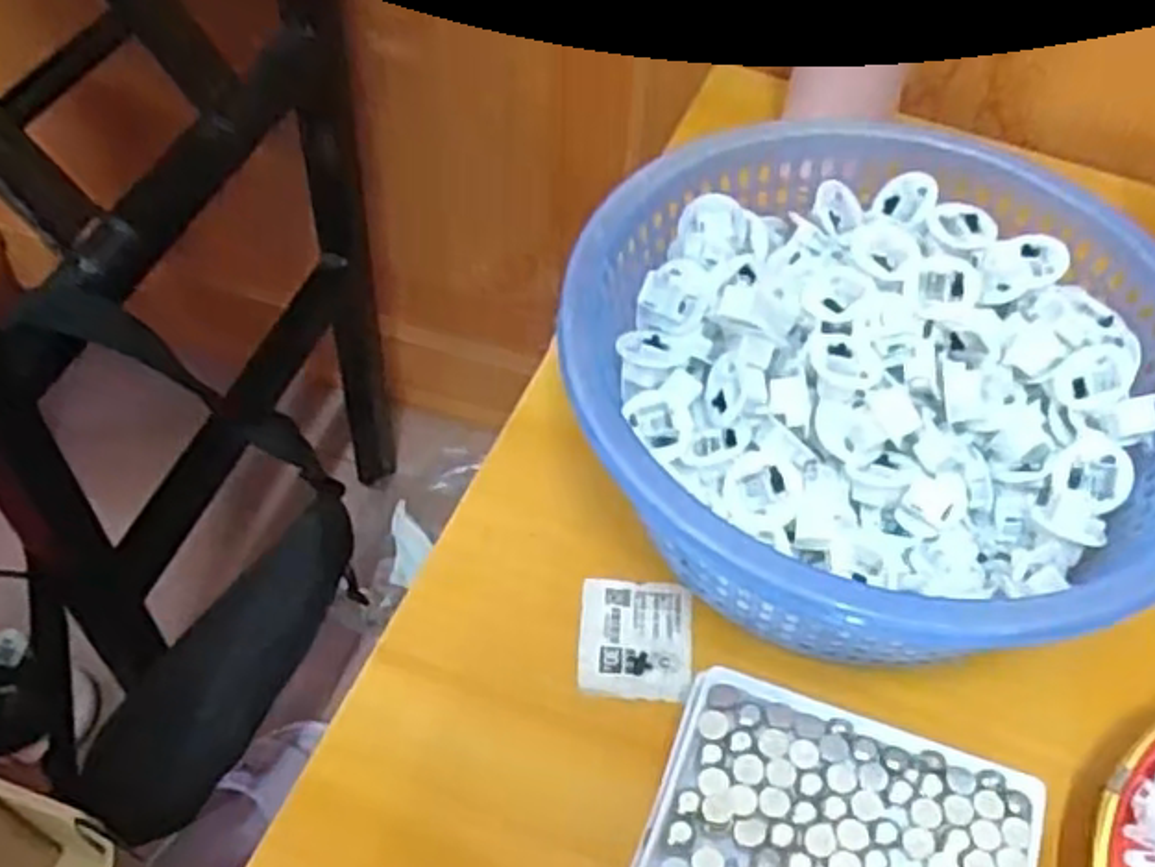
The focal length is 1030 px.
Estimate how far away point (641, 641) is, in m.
0.455
